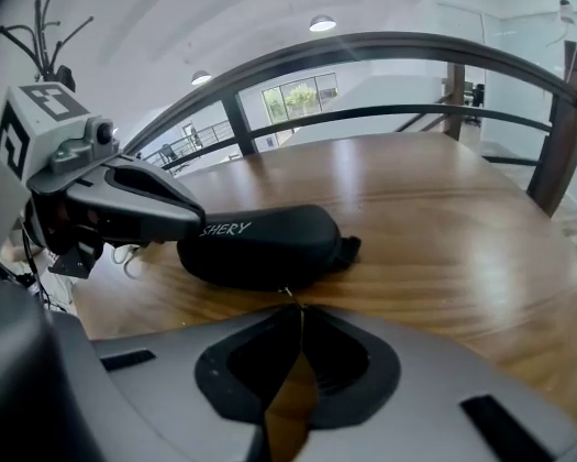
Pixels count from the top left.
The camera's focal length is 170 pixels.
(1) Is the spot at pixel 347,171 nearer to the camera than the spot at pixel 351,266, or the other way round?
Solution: The spot at pixel 351,266
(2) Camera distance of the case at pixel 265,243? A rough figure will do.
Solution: 11 centimetres
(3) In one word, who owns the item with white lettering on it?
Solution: Unknown
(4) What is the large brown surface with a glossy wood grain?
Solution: It is a wooden table top.
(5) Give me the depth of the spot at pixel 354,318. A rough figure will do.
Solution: 8 centimetres
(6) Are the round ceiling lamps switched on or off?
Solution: The ceiling lamps appear to be switched on.
